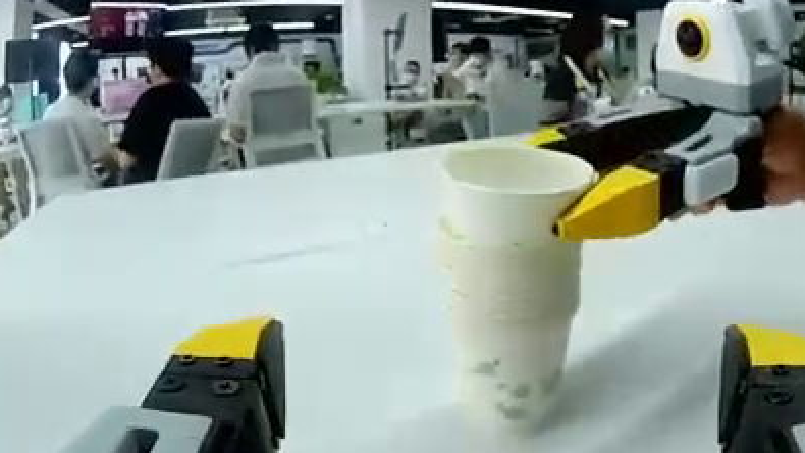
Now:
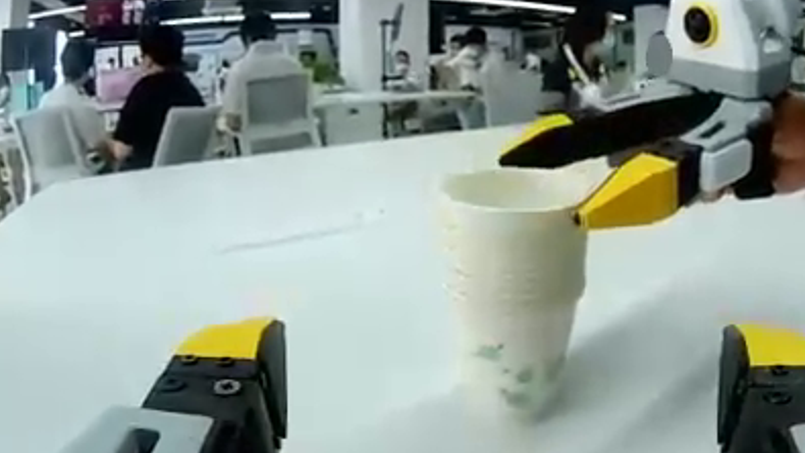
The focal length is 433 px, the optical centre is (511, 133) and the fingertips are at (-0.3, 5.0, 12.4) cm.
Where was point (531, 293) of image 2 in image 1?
[526, 311]
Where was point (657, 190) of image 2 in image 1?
[635, 203]
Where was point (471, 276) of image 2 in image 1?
[468, 296]
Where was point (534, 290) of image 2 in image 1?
[529, 308]
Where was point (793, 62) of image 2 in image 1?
[785, 75]
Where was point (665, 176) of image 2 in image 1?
[646, 189]
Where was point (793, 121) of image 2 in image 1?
[785, 135]
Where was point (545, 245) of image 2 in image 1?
[538, 259]
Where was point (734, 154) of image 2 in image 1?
[720, 167]
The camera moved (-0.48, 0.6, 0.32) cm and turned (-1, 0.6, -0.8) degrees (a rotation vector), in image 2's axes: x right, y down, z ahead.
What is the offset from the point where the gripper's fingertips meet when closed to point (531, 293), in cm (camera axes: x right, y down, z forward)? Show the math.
Same point in image 1: (526, 311)
Lens distortion: small
With the camera's turn undone = (526, 311) rotated by (1, -0.6, 0.8) degrees = (519, 302)
Shift in x = 519 - 531 = -12 px
Pixels from centre = 519 - 511 = 8 px
Depth = (focal length · move right - pixels from centre · move ahead) / shift = (433 · (-0.48) - 8 · 0.32) / (-12) = (-207.84 - 2.56) / (-12) = -210.4 / (-12) = 17.5 cm
Right of the camera ≈ 0.9 cm
Down from the camera ≈ 6.8 cm
From the fingertips = (right, down, depth) - fingertips = (0.9, 6.8, 17.5) - (-0.3, 5.0, 12.4) = (1.2, 1.8, 5.1) cm
If I closed now, would that point be between the fingertips? no
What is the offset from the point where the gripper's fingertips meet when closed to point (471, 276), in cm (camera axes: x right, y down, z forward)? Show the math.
Same point in image 1: (468, 296)
Lens distortion: small
With the camera's turn undone = (468, 296) rotated by (1, -0.6, 0.8) degrees = (461, 287)
Shift in y = 287 - 276 = 11 px
Pixels from centre = 287 - 133 = 154 px
Depth = (focal length · move down - pixels from centre · move ahead) / shift = (433 · 0.6 - 154 · 0.32) / 11 = (259.8 - 49.28) / 11 = 210.52 / 11 = 19.1 cm
Right of the camera ≈ -1.8 cm
Down from the camera ≈ 6.6 cm
From the fingertips = (right, down, depth) - fingertips = (-1.8, 6.6, 19.1) - (-0.3, 5.0, 12.4) = (-1.5, 1.6, 6.7) cm
If I closed now, would that point be between the fingertips? no
